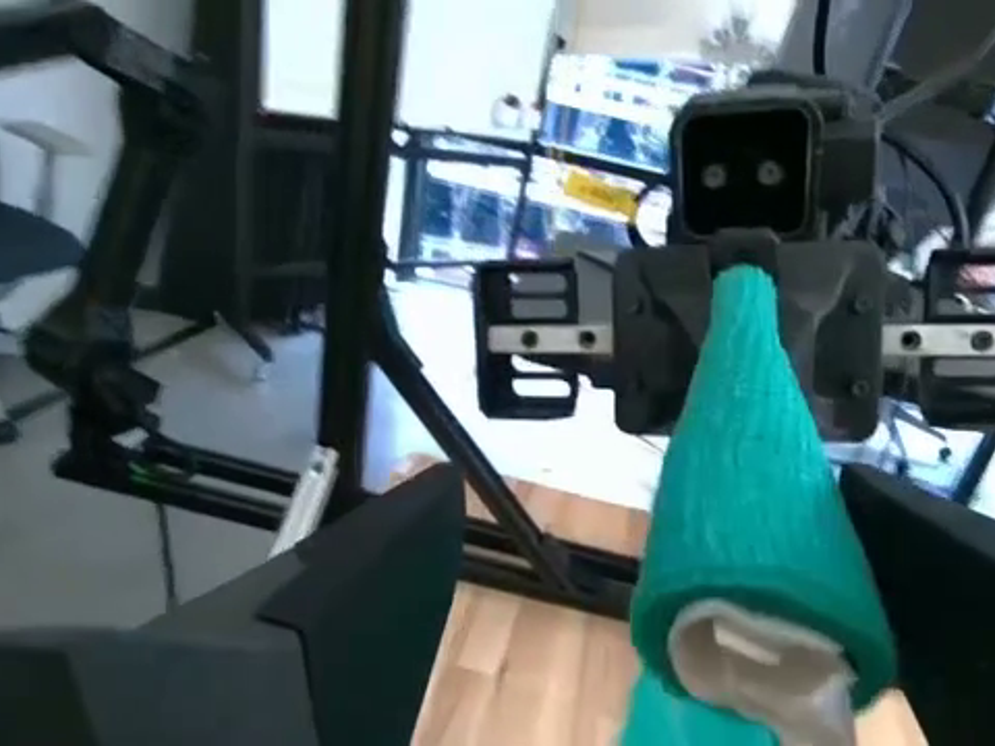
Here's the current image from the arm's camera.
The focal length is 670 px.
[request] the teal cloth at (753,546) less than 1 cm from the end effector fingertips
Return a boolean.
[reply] false
